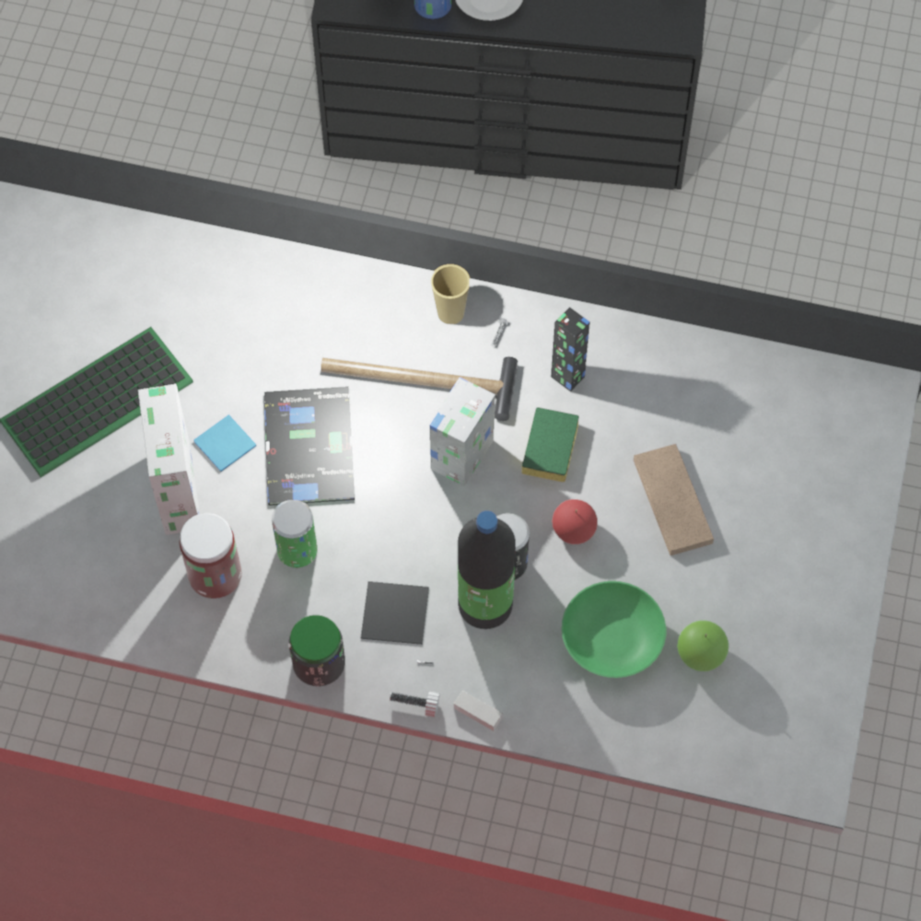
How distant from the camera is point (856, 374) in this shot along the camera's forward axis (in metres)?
3.692

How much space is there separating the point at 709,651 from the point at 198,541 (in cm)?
80.7

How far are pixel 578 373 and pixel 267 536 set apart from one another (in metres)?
0.583

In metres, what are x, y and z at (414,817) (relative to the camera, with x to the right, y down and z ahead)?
(-0.089, 0.695, 4.276)

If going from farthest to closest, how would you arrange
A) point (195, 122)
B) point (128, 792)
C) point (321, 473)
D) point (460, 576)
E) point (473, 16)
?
point (195, 122)
point (473, 16)
point (321, 473)
point (460, 576)
point (128, 792)

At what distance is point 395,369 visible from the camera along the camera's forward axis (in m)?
3.668

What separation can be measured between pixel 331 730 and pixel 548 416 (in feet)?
3.401

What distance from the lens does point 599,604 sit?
3487 millimetres

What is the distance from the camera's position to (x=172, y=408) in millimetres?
3424

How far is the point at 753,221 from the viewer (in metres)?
4.902

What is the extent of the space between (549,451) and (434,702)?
47.6 cm

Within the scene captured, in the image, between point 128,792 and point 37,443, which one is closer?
point 128,792

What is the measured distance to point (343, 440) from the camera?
362.5cm

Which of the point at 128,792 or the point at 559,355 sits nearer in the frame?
the point at 128,792

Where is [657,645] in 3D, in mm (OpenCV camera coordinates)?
(308, 289, 3440)

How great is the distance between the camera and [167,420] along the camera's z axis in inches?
134.42

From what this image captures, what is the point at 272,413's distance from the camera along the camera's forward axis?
11.968 ft
